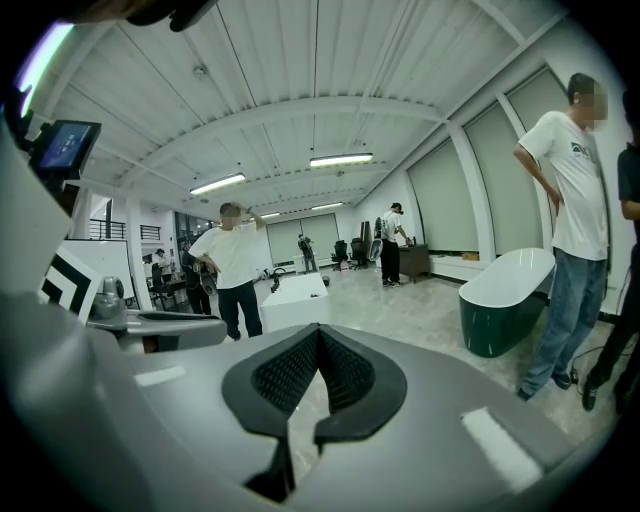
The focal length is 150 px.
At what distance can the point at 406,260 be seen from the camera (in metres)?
2.94

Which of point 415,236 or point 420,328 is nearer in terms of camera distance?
point 420,328

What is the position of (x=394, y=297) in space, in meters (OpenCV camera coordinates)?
(1.249, 0.808, 2.354)

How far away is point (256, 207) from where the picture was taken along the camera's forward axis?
16.271ft

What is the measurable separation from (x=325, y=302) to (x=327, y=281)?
2478mm

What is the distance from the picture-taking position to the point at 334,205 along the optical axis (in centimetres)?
514.6

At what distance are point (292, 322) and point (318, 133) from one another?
2.70 meters

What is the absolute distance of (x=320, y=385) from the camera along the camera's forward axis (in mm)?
957

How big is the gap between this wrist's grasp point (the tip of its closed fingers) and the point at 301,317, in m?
1.54

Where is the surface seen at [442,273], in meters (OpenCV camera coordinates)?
(2.415, 0.469, 2.511)

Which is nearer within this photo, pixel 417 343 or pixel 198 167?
pixel 417 343

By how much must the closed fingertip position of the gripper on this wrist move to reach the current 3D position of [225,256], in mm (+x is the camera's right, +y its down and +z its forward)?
(-894, 9, 1181)

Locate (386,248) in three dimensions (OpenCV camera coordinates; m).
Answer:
(1.284, -0.029, 2.819)

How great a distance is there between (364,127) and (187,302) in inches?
193.09

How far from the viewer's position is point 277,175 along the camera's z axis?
10.441 feet

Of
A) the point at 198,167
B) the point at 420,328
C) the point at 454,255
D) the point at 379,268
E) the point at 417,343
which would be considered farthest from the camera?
the point at 379,268

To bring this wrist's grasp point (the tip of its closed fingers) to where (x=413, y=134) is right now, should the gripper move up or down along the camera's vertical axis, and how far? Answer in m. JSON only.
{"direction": "up", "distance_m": 2.217}

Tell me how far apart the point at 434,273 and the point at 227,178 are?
14.489 feet

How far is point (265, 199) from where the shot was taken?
4562 millimetres

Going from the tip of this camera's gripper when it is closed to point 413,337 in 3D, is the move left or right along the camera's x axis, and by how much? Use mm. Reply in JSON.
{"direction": "right", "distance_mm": 948}

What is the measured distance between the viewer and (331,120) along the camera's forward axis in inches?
70.99

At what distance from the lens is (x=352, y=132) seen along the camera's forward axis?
200.6 cm

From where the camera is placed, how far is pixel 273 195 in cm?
439.3

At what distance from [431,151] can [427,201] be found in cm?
104.2

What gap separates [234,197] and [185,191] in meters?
1.35

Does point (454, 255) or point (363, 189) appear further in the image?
point (363, 189)

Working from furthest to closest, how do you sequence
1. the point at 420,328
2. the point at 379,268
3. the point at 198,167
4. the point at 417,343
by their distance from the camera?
the point at 379,268 > the point at 198,167 > the point at 420,328 > the point at 417,343
